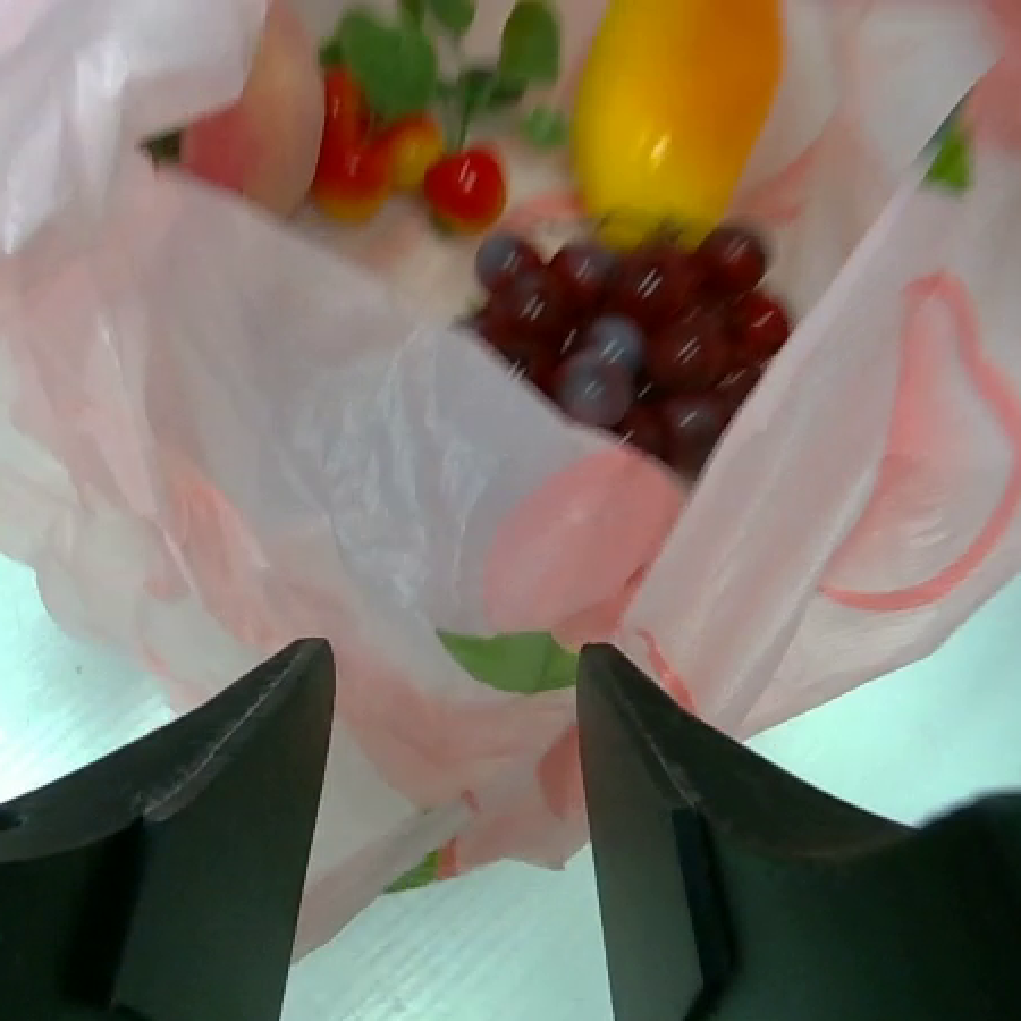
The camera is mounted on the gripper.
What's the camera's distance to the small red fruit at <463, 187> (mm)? 260 millimetres
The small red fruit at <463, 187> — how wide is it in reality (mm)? 24 millimetres
